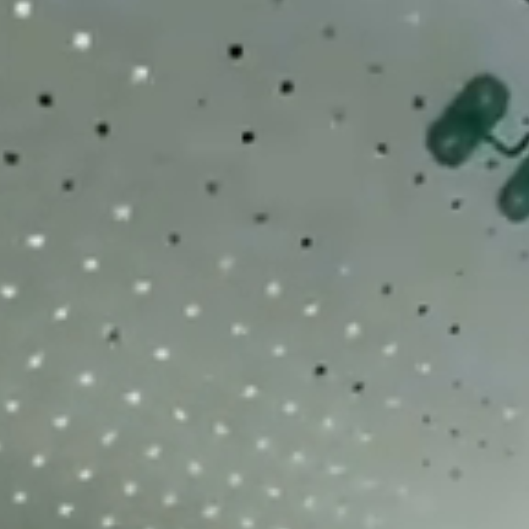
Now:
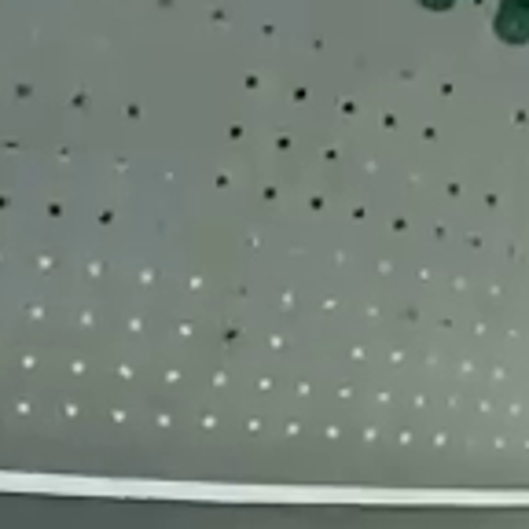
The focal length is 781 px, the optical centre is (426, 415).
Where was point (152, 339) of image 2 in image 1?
[26, 420]
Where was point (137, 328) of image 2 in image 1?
[13, 408]
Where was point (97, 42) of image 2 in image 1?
[54, 94]
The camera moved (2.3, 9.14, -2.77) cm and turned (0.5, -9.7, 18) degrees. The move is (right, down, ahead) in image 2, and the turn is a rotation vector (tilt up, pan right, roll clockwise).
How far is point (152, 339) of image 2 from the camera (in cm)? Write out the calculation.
Match in image 1: (26, 420)
Lens distortion: too large to triangulate
Depth by eye ≈ 37.7 cm
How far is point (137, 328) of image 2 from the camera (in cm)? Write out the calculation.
Match in image 1: (13, 408)
Lens distortion: too large to triangulate
Depth by eye ≈ 37.1 cm
